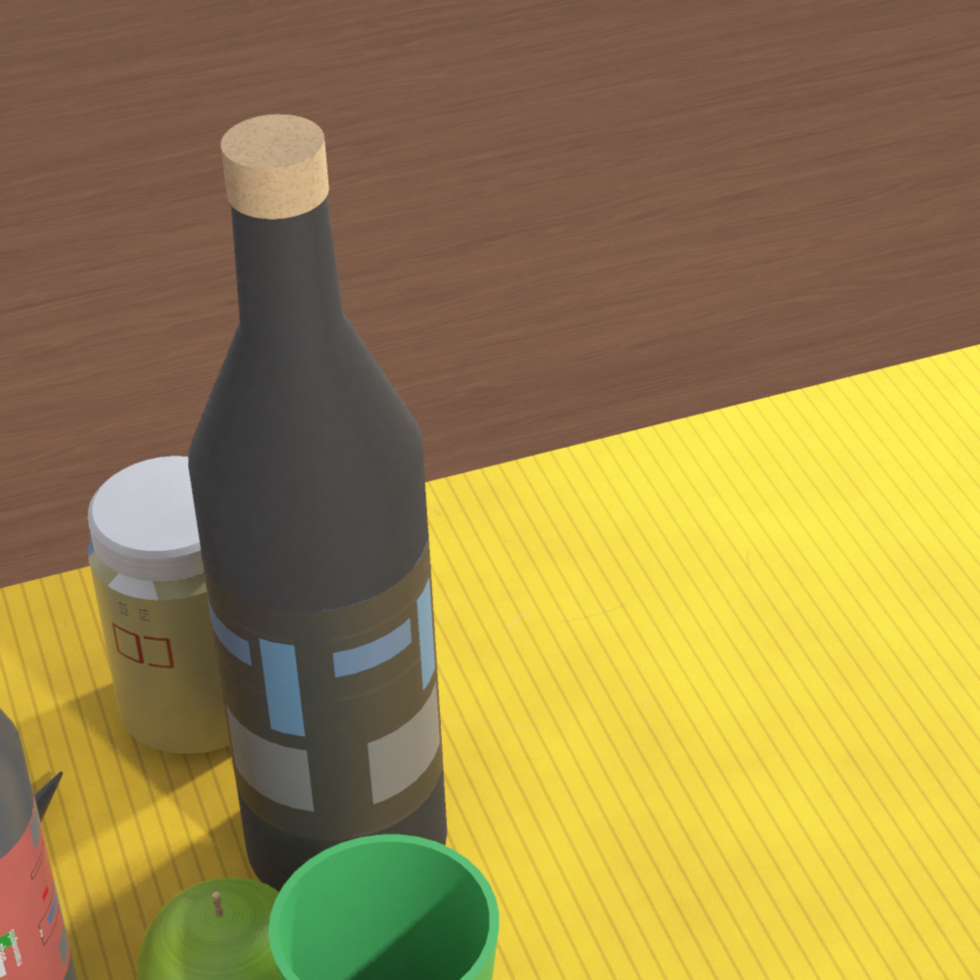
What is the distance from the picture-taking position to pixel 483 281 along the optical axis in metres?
2.249

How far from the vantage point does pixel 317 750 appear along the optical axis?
757 mm

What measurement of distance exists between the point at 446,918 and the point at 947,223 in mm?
1704

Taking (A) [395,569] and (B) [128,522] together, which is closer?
(A) [395,569]

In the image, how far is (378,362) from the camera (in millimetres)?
2151

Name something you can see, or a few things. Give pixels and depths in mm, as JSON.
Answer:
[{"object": "jar", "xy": [156, 608], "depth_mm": 818}]

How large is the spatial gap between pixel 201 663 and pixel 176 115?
1766 mm

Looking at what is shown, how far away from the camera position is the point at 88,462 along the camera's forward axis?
2047 millimetres

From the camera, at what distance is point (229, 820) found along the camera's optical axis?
0.848m

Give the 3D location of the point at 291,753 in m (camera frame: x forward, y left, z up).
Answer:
(0.761, 0.067, -0.089)

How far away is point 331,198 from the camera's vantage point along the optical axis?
2.376 metres

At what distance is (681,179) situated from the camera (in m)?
2.384

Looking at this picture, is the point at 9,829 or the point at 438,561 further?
the point at 438,561

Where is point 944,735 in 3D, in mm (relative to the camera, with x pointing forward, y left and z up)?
(871, -177, -96)

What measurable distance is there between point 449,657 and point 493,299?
52.65 inches

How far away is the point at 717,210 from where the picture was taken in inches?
91.98

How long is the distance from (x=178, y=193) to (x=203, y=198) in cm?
2.9

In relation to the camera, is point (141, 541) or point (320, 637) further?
point (141, 541)
